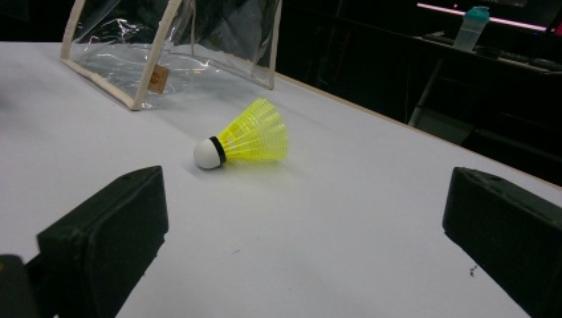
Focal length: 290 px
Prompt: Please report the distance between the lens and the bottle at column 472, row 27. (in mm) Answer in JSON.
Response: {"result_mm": 969}

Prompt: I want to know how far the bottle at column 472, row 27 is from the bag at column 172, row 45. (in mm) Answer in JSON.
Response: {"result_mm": 1041}

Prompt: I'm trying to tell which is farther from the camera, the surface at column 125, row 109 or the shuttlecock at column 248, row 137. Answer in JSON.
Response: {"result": "surface at column 125, row 109"}

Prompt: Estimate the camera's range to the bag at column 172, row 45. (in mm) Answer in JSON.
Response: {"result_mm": 359}

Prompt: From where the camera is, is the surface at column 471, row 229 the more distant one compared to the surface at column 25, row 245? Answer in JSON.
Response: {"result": false}

